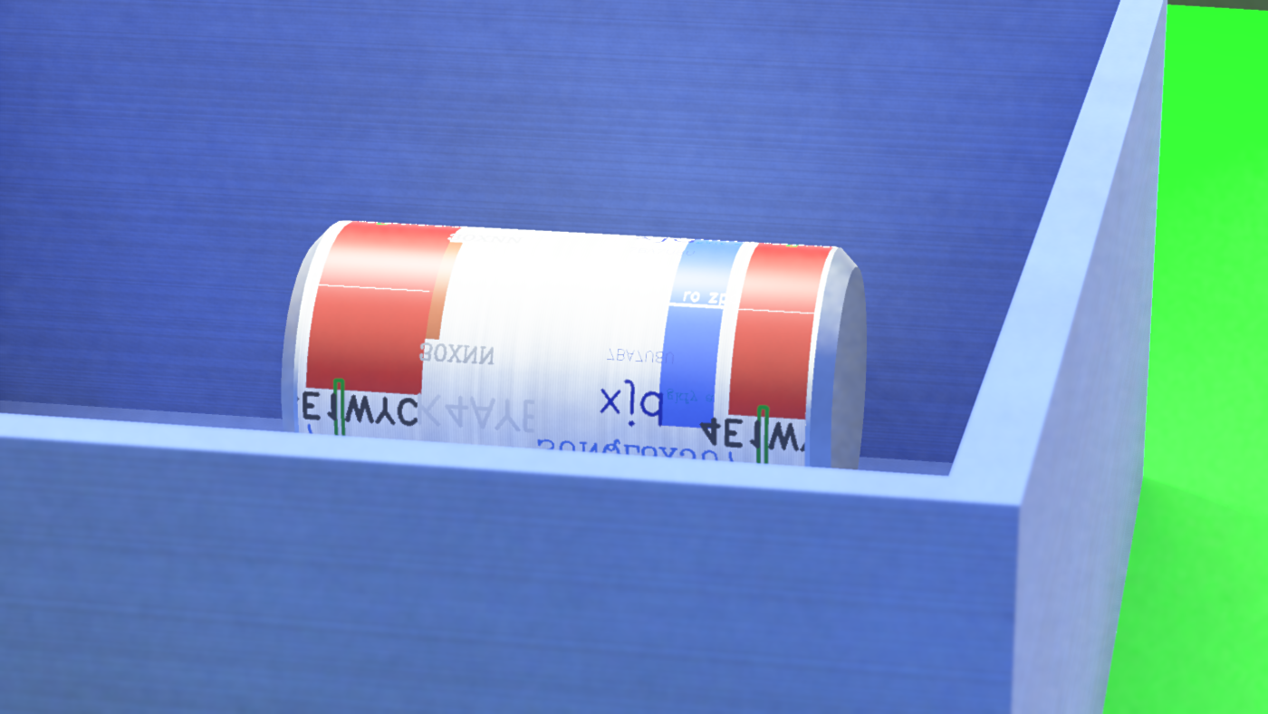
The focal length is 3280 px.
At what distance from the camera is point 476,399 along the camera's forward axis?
71.0 cm

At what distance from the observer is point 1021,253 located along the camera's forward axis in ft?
2.543

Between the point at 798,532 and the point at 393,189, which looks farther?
the point at 393,189

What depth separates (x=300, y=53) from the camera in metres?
0.797

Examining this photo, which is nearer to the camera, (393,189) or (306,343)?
(306,343)

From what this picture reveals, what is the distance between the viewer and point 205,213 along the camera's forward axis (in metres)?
0.813

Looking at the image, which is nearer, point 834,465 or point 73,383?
point 834,465

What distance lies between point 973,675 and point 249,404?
45.7 centimetres

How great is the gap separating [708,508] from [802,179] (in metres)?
0.396

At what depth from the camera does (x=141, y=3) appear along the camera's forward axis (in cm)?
80.2

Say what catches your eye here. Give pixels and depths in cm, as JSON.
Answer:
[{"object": "can", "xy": [579, 343], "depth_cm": 70.6}]

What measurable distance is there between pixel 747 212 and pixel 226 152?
0.427 ft

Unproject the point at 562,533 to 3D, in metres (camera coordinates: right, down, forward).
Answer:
(-0.009, 0.021, 0.395)

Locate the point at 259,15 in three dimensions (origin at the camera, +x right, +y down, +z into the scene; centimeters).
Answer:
(-9.1, -8.3, 79.7)

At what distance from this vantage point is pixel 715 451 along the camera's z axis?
0.702 metres

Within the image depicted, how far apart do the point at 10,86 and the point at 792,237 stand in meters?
0.199

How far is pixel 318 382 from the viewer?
0.716 meters

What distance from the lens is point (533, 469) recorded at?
1.295ft
